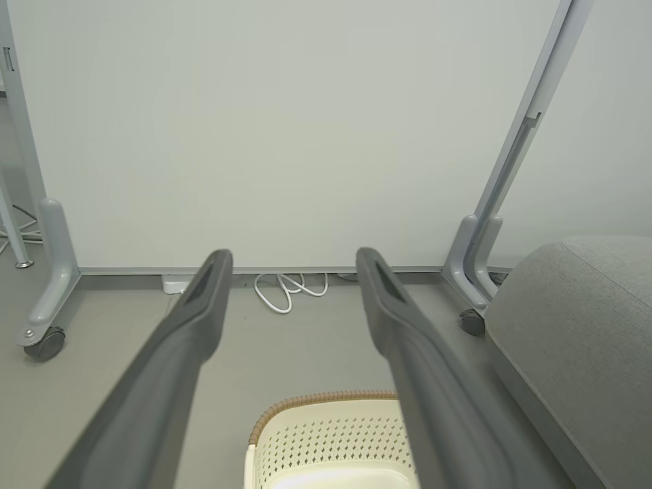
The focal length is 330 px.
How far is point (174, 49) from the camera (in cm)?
54.6
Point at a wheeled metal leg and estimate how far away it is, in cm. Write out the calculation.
Location: (41, 337)
Endpoints: (39, 359), (64, 215)
Span in pixels = √((64 - 39)² + (359 - 215)²) = 146 px
Actual span ≈ 27.5 cm
Depth = focal length · actual span / span in pixels = 330 · 27.5 / 146 = 62.2 cm
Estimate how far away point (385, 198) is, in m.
0.769
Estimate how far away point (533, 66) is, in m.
0.670
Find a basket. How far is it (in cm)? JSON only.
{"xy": [327, 443], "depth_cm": 48.5}
